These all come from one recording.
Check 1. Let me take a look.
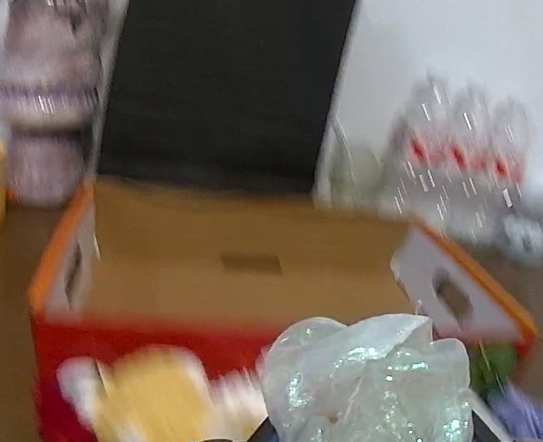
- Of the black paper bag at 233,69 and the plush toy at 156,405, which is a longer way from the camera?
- The black paper bag is the more distant one.
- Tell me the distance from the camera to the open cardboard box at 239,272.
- Roughly 0.501 m.
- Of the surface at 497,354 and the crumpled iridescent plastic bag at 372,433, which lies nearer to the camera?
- The crumpled iridescent plastic bag at 372,433 is nearer.
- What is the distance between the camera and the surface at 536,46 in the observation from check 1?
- The depth is 0.663 m.
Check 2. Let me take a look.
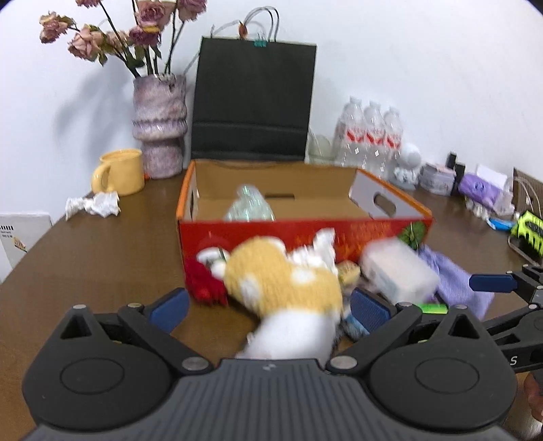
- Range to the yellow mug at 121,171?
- 0.424 m.
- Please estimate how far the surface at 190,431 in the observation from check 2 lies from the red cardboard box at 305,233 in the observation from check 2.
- My estimate is 0.235 m.
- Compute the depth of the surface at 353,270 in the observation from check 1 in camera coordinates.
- It's about 0.537 m away.
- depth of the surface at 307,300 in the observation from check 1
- The depth is 0.471 m.
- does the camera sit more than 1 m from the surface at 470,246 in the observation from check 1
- no
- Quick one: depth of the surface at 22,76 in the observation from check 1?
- The surface at 22,76 in the observation from check 1 sits about 0.523 m away.
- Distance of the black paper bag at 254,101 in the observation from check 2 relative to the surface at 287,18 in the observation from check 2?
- 0.275 m or so.
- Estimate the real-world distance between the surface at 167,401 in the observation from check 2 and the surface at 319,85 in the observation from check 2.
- That's roughly 0.696 m.
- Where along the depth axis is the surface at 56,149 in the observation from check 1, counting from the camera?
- About 0.579 m from the camera.
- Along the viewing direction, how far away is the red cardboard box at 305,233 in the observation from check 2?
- That's 0.262 m.
